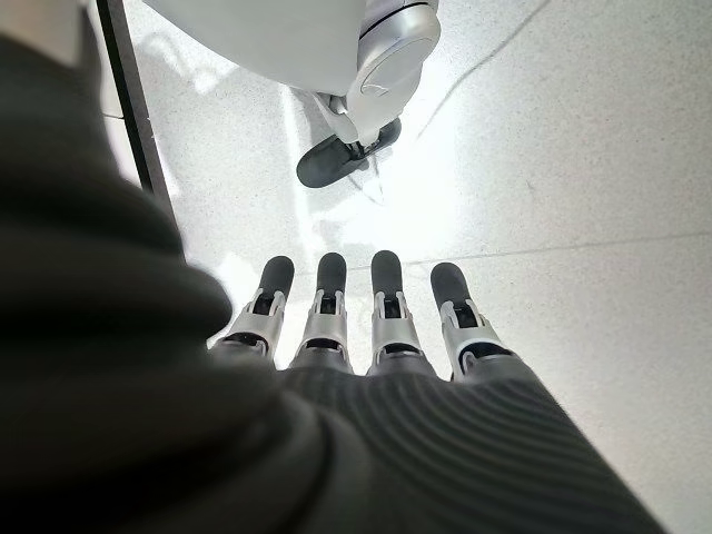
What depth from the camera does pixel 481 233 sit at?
56.2 centimetres

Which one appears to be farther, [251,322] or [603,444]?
[603,444]

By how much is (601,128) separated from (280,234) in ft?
1.720

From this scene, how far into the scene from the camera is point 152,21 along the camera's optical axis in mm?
527

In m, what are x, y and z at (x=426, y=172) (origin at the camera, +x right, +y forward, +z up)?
(0.163, 0.545, 0.159)

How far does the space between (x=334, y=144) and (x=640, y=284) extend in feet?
1.813

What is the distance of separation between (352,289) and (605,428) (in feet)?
1.765

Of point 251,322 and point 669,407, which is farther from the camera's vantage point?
point 669,407

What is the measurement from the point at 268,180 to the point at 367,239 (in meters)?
0.201

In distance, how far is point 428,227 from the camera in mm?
570

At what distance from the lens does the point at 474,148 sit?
527 mm

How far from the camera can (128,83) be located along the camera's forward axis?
1.730 ft

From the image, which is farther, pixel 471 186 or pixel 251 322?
pixel 471 186

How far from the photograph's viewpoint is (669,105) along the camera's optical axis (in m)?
0.461

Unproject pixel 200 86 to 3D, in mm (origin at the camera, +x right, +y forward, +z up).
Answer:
(-209, 547, 303)

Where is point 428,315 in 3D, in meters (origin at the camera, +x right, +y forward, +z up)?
(0.185, 0.603, -0.083)

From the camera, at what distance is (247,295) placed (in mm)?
638

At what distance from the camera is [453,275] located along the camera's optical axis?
126 millimetres

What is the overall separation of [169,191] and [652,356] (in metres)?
0.897

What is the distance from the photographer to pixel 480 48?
483mm

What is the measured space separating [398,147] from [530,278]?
31.8cm
